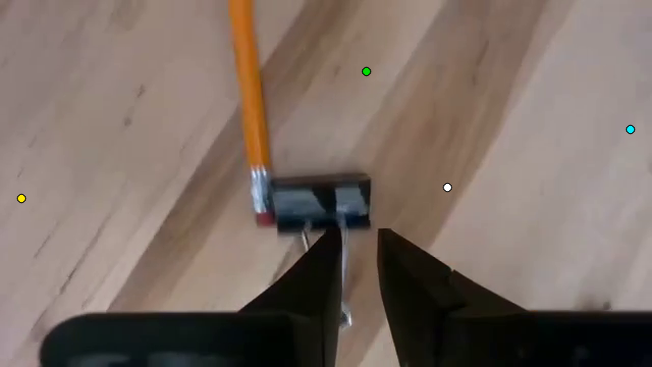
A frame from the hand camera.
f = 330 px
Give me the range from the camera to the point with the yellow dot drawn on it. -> ~0.111 m.
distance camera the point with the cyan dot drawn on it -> ~0.123 m.
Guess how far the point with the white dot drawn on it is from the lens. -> ~0.119 m.
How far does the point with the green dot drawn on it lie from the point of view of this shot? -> ~0.118 m.
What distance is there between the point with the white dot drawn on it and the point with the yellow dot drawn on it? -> ~0.148 m.
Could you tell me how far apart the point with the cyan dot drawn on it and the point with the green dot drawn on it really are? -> ~0.102 m.
